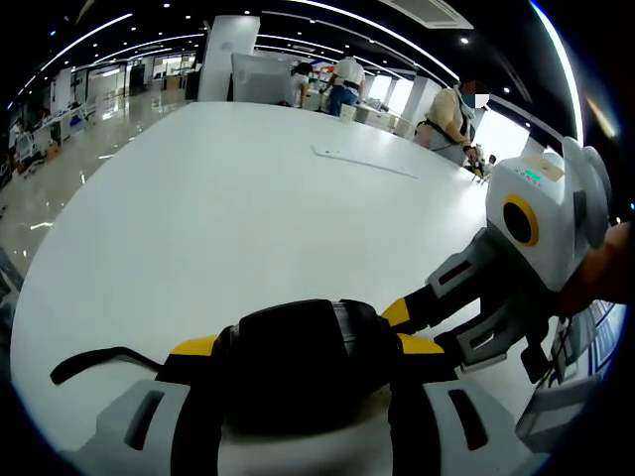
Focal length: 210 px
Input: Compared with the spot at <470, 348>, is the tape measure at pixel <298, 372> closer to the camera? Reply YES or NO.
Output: YES
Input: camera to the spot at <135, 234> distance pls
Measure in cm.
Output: 16.8 cm
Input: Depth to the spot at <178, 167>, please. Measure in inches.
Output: 10.9 in
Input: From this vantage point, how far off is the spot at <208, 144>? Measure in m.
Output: 0.360 m
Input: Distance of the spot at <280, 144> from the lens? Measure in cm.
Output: 43.6 cm
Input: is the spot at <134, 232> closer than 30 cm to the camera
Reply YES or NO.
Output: YES
